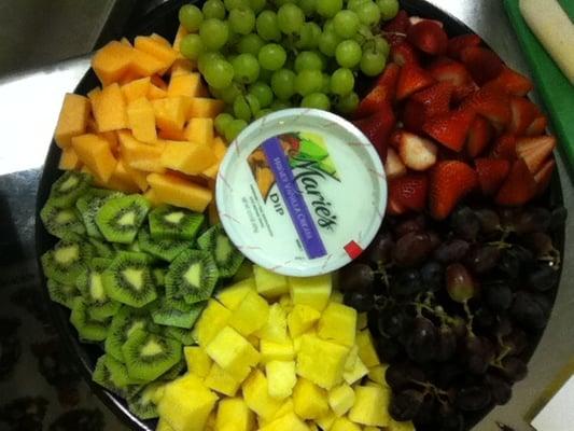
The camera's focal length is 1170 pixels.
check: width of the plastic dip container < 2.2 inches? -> no
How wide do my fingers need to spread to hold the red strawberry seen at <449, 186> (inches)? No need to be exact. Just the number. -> 1
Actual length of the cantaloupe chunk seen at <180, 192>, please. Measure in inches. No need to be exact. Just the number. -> 2
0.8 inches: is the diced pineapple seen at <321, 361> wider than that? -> yes
